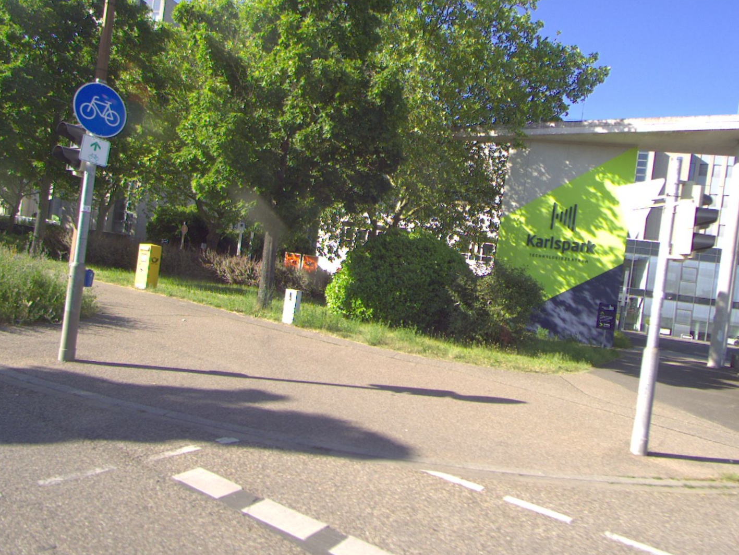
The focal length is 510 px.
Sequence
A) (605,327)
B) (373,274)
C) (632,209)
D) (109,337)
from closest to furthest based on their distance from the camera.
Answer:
(632,209) → (109,337) → (373,274) → (605,327)

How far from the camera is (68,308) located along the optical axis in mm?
8680

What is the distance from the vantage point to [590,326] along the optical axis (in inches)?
808

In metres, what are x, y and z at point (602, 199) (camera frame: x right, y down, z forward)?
(9.33, -3.00, 20.52)

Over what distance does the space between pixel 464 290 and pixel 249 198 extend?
5.87 metres

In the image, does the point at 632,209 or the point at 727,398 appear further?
the point at 727,398

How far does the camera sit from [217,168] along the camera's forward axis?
37.1 feet

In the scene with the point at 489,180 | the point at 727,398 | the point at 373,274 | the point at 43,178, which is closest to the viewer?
the point at 727,398

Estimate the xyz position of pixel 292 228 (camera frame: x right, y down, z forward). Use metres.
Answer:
(-1.94, -1.17, 12.97)

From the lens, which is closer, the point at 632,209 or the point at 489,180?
the point at 632,209

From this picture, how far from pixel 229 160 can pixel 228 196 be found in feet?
5.00

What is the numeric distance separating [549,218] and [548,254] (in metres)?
1.44

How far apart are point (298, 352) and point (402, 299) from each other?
575 centimetres

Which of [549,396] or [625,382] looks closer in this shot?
[549,396]

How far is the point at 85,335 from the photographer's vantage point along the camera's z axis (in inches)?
302

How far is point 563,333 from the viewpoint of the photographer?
19.4 meters

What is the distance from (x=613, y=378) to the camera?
11574 millimetres

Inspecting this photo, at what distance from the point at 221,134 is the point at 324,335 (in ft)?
15.3

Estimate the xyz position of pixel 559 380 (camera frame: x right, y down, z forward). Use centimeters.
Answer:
(369, 192, 995)

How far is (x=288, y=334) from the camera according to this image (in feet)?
34.2

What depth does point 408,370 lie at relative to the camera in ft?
28.2

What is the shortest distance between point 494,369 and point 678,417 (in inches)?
122

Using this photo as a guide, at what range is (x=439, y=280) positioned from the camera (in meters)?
14.7
